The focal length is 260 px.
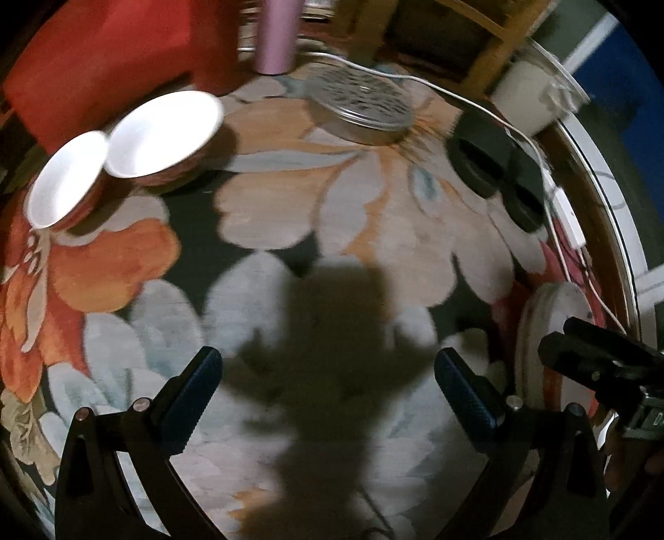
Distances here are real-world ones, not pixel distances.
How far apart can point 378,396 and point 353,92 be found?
31.9 centimetres

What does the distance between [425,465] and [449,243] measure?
22.3cm

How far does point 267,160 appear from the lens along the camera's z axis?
226 mm

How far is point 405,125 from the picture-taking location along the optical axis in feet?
0.80

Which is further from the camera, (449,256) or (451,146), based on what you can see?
(451,146)

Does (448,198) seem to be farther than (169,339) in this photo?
Yes

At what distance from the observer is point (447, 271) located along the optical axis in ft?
0.78

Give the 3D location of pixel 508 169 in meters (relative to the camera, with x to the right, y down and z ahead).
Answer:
(0.249, -0.151, 0.272)

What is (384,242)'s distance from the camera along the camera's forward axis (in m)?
0.23

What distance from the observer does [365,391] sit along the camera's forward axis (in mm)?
185

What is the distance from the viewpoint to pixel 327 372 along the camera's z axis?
0.599 ft

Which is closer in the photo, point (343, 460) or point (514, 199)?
point (343, 460)

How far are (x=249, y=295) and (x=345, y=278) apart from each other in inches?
3.08

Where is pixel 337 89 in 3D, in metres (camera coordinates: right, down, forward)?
(0.007, -0.216, 0.237)

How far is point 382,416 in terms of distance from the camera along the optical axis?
0.18 m

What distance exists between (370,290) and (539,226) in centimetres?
31.2

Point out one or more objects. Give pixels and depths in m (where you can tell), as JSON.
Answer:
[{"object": "floral rug", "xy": [374, 216], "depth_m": 0.234}, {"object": "red bag", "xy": [107, 62]}]

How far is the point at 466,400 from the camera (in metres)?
0.08
